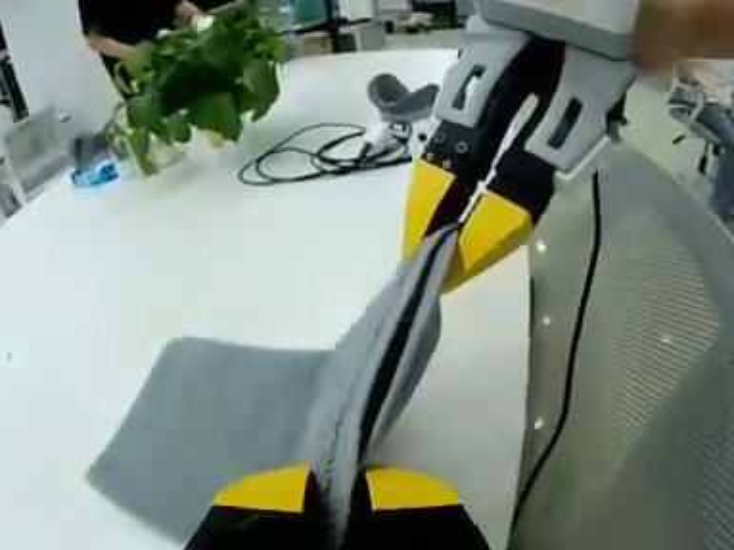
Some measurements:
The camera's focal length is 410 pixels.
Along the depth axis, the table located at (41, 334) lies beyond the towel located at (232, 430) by 114 mm.
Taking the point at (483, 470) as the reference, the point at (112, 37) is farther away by 826 mm.
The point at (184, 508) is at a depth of 249 mm.
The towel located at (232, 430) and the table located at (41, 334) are 358 mm apart.
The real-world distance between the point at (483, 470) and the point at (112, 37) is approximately 1666 mm.
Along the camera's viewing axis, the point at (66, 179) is 909 mm out.
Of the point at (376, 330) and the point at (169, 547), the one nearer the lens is the point at (376, 330).
